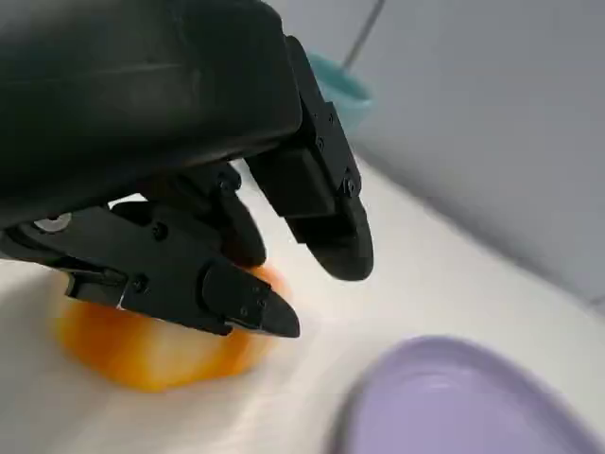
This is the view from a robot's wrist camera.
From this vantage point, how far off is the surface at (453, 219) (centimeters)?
48.2cm
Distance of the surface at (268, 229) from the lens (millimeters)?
292mm
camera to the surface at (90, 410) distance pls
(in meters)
0.153m
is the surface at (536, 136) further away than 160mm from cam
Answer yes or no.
yes
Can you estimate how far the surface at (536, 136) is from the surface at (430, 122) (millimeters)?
114mm
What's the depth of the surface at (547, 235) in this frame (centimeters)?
44.2cm
